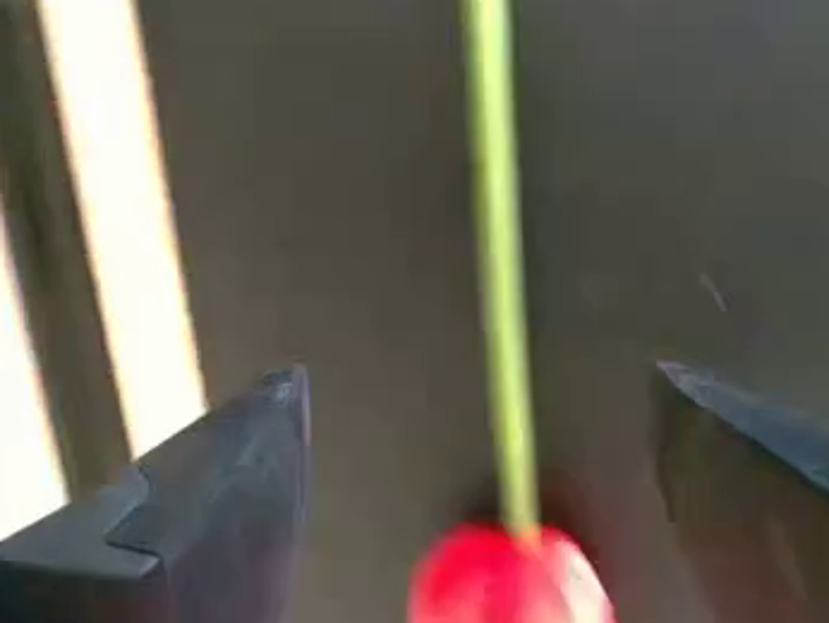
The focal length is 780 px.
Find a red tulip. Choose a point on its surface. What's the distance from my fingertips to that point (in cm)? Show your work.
Where the fingertips would meet: pixel (496, 396), depth ≈ 10.9 cm
Red tulip: pixel (511, 614), depth ≈ 13.4 cm
Ahead = object depth - fingertip depth = 13.4 - 10.9 = 2.5 cm
Right of the fingertips ≈ 0.5 cm
Down from the fingertips ≈ 4.2 cm
Total distance = sqrt(ahead^2 + right^2 + down^2) = sqrt(2.5^2 + 0.5^2 + 4.2^2) = 4.9 cm
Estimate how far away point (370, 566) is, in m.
0.161
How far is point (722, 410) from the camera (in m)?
0.088
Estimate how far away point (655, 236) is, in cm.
12.2
